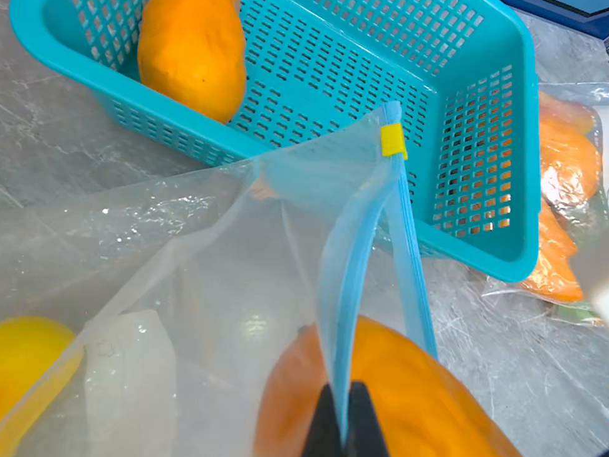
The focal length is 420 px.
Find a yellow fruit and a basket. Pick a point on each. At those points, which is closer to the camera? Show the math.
Yellow fruit: pixel (190, 33), depth ≈ 28.6 cm
Basket: pixel (369, 25), depth ≈ 43.8 cm
Compare the depths: 28.6 < 43.8
Closer to the camera: yellow fruit
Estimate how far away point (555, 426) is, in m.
0.385
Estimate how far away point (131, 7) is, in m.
0.303
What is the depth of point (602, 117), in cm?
41.3
